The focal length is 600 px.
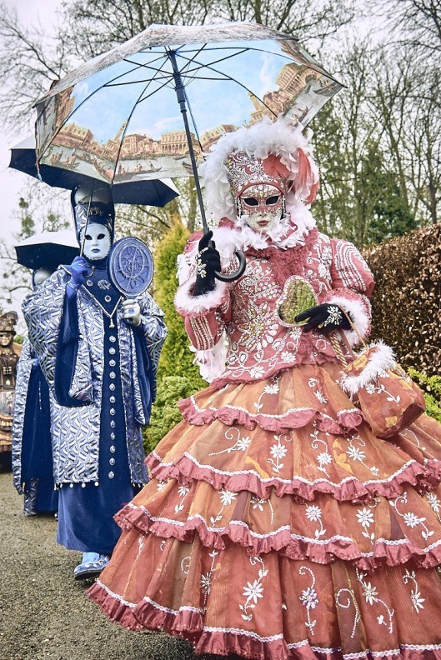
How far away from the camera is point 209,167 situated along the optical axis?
9.43 ft

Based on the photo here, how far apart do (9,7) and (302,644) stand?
50.1 feet

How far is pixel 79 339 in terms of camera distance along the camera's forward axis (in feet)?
12.4

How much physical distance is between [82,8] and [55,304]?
11.7 meters

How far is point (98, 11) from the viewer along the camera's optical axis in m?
13.2

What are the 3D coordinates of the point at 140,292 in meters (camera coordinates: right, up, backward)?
(-0.50, 0.24, -3.79)

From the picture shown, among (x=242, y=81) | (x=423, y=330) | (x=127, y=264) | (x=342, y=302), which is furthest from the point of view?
(x=423, y=330)

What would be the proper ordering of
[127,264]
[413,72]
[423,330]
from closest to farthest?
[127,264]
[423,330]
[413,72]

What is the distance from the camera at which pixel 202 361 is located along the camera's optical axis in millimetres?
2976

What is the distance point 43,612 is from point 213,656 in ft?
3.64

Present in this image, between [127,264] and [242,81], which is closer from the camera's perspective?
[242,81]

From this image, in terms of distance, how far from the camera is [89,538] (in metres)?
3.55

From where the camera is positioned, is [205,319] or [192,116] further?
[192,116]

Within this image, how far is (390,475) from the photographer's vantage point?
2171 mm

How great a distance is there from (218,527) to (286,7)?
12.9m

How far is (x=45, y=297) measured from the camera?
377 centimetres

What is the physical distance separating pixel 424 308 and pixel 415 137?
11.1m

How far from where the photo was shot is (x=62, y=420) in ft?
12.2

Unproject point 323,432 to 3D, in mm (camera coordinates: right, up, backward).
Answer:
(391, -390, -2295)

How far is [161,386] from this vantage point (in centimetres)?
734

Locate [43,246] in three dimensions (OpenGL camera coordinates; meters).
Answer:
(-1.75, 0.83, -5.96)

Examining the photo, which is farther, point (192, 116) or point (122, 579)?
point (192, 116)

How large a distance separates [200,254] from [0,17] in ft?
45.2
